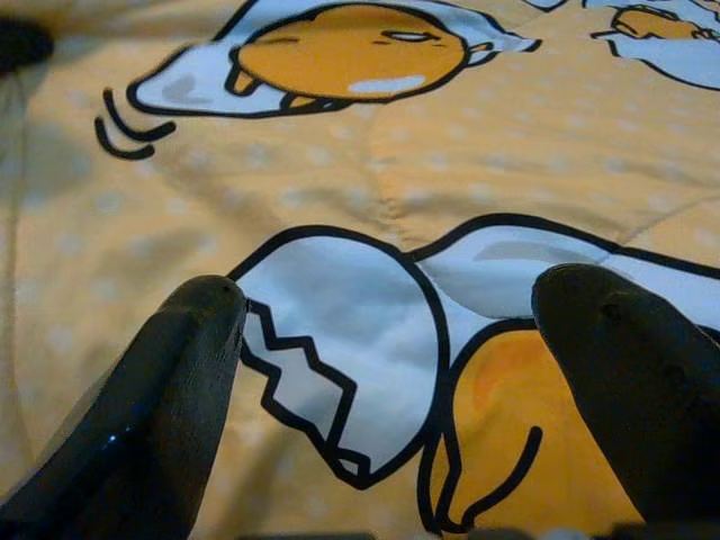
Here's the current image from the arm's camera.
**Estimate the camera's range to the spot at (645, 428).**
approximately 72 mm

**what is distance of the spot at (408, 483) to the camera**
approximately 192 mm

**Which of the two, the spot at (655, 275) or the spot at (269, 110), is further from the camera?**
the spot at (269, 110)

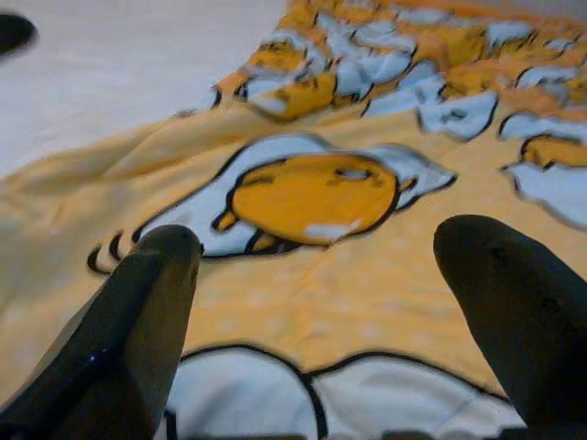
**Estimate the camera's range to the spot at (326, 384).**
approximately 215 mm

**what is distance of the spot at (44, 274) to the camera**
approximately 252 mm

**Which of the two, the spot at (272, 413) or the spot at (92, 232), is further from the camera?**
the spot at (92, 232)

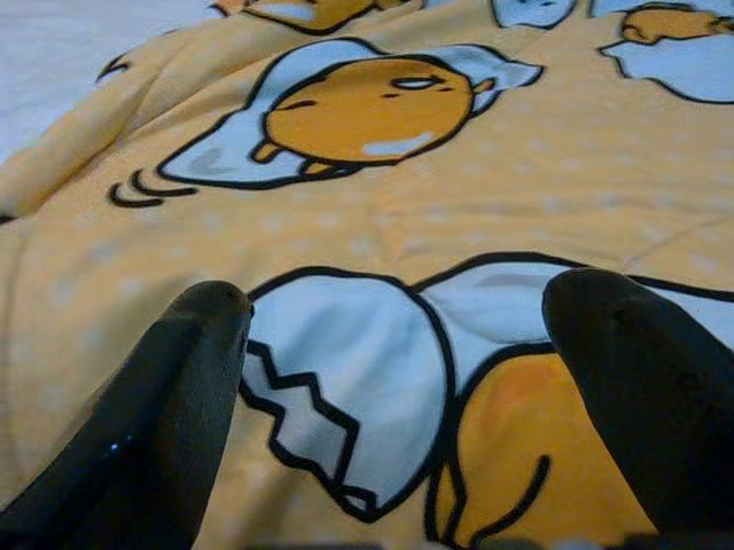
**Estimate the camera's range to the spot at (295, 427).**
approximately 214 mm

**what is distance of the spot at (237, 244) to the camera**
approximately 252 mm

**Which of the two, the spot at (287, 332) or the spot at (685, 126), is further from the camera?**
the spot at (685, 126)

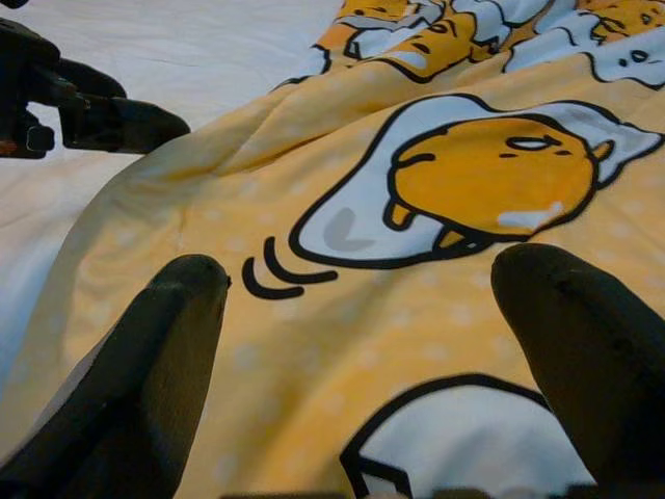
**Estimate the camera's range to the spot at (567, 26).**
approximately 490 mm

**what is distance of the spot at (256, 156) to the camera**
approximately 278 mm

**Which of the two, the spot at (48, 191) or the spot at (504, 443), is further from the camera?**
the spot at (48, 191)

